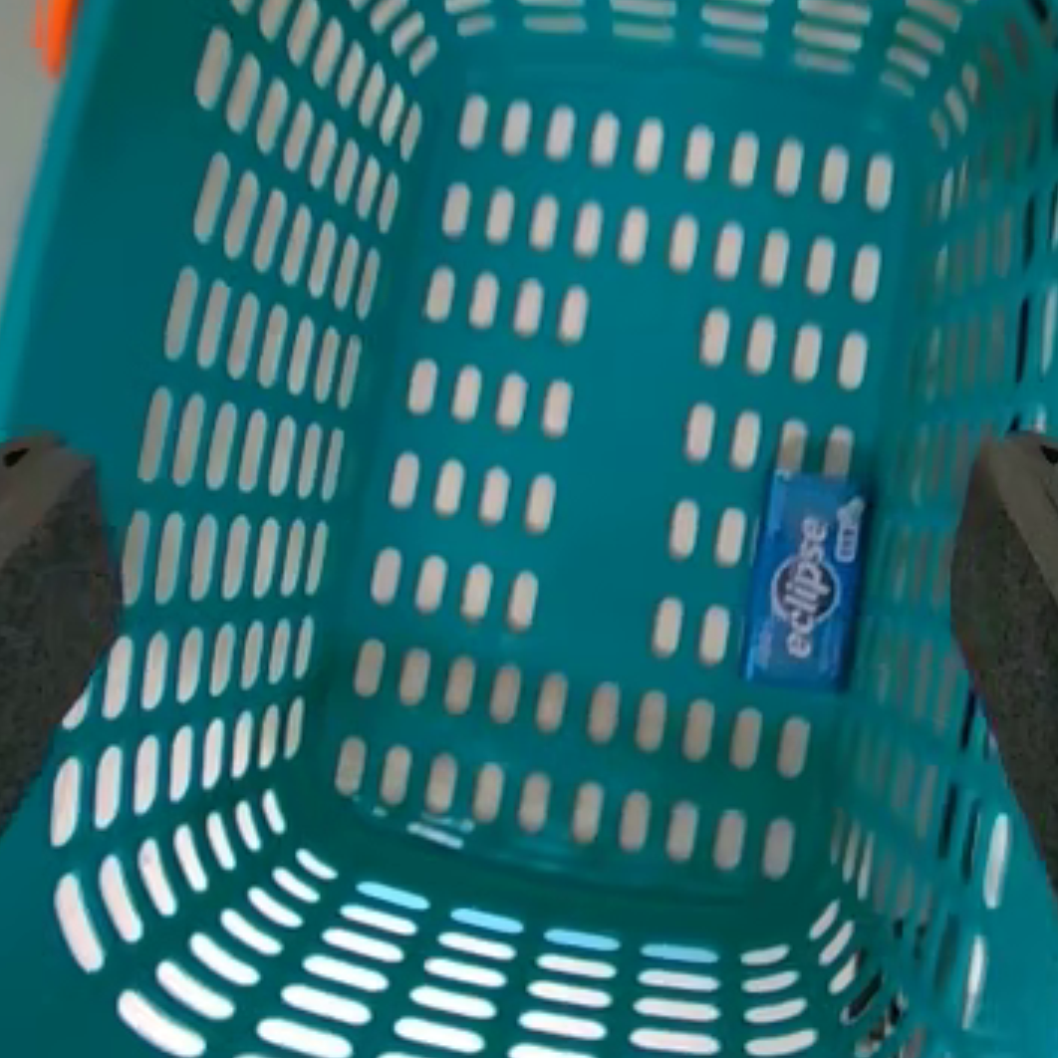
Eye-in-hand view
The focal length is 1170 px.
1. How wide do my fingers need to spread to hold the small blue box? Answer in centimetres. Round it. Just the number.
4
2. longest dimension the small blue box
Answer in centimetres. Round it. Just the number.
7
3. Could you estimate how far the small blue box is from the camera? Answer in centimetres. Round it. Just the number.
42
